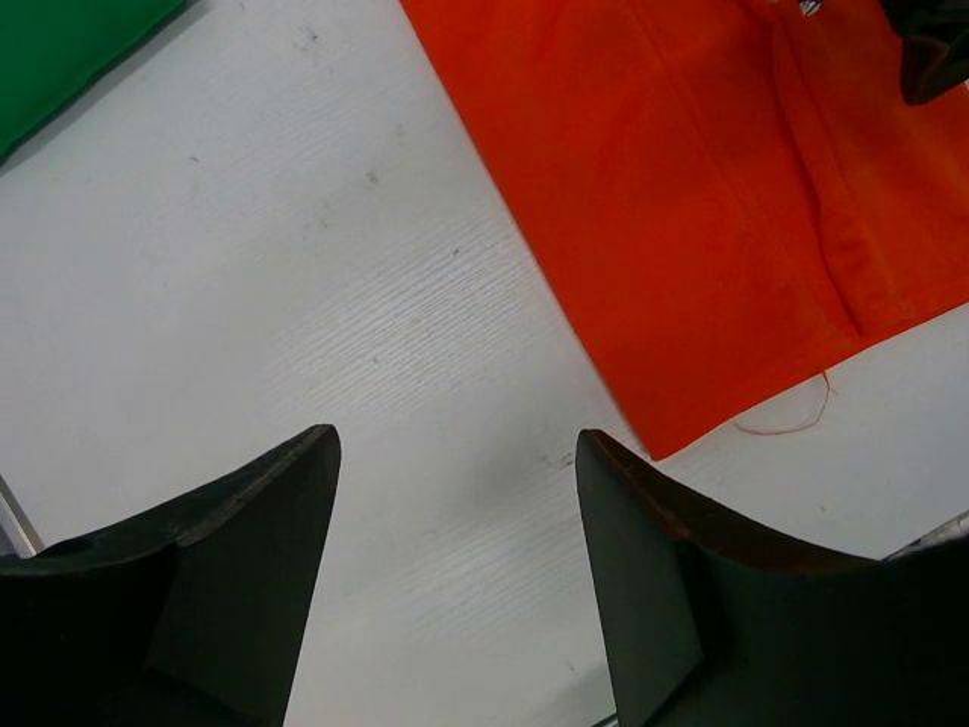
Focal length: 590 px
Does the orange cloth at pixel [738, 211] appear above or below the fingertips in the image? above
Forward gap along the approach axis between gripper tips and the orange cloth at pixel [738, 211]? approx. 186 millimetres
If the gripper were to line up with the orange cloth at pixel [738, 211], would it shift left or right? right
